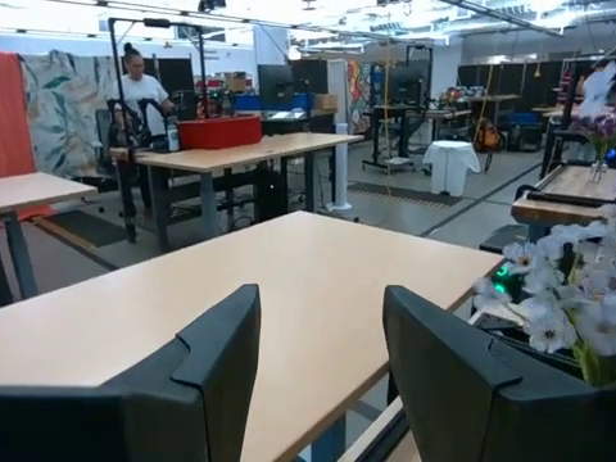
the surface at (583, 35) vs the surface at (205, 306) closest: The surface at (205, 306)
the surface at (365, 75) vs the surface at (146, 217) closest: The surface at (146, 217)
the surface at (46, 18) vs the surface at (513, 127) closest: The surface at (46, 18)
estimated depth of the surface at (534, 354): 0.69 meters
